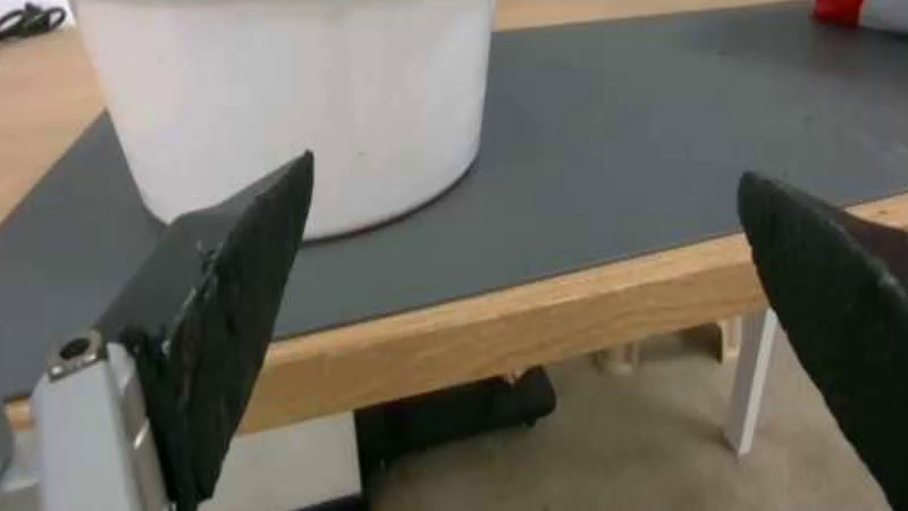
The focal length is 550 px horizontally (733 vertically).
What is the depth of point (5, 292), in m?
0.238
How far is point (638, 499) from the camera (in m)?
1.109
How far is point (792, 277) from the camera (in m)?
0.105
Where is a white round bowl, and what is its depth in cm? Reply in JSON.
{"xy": [289, 66], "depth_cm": 23.3}
